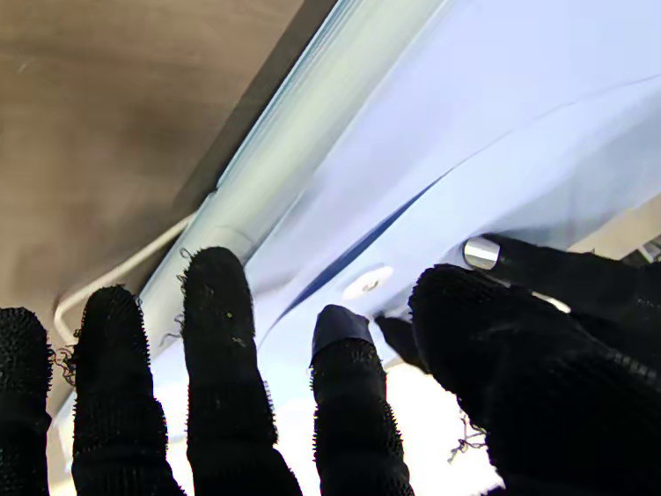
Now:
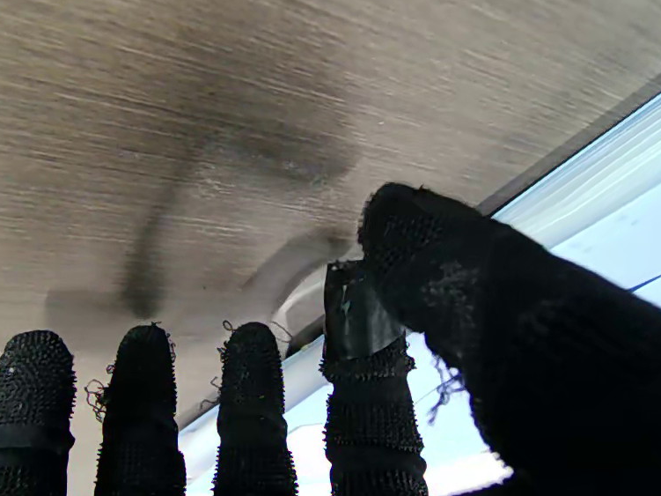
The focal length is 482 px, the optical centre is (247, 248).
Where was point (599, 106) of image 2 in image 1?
[266, 24]
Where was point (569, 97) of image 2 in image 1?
[225, 17]
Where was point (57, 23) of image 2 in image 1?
out of view
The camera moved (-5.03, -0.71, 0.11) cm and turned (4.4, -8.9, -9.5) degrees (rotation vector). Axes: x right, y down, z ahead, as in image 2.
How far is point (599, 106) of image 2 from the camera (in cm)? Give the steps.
Match in image 1: (266, 24)
Lens distortion: small
With the camera's turn undone = (266, 24) rotated by (-4.4, 8.9, 9.5) degrees = (374, 75)
Shift in x = 374 − 599 = -225 px
Pixels from centre = 374 − 247 = 127 px
Depth = (focal length × move right − pixels from centre × move ahead) ÷ shift = (482 × (-5.03) − 127 × 0.11) ÷ (-225) = (-2424.46 − 13.97) ÷ (-225) = -2438.43 ÷ (-225) = 10.8 cm
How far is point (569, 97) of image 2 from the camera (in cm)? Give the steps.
Match in image 1: (225, 17)
Lens distortion: small
With the camera's turn undone = (225, 17) rotated by (-4.4, 8.9, 9.5) degrees = (334, 64)
Shift in x = 334 − 569 = -235 px
Pixels from centre = 334 − 247 = 87 px
Depth = (focal length × move right − pixels from centre × move ahead) ÷ shift = (482 × (-5.03) − 87 × 0.11) ÷ (-235) = (-2424.46 − 9.57) ÷ (-235) = -2434.03 ÷ (-235) = 10.4 cm
